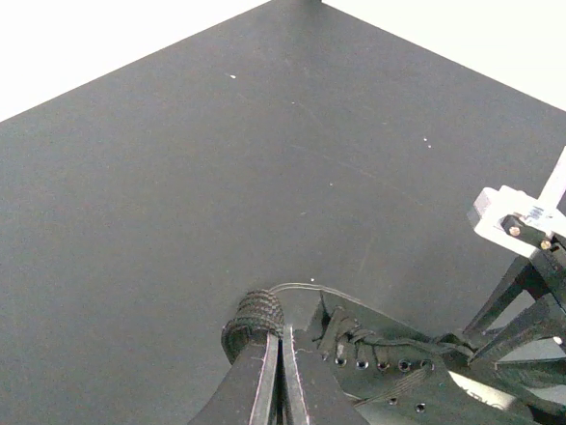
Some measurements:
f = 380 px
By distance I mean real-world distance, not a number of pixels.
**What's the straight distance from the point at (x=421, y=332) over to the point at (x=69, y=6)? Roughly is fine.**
Straight line: 0.58 m.

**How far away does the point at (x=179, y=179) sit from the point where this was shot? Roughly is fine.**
The camera is 0.46 m from the point at (x=179, y=179).

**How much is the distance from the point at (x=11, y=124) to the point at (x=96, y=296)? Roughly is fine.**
My estimate is 0.31 m.

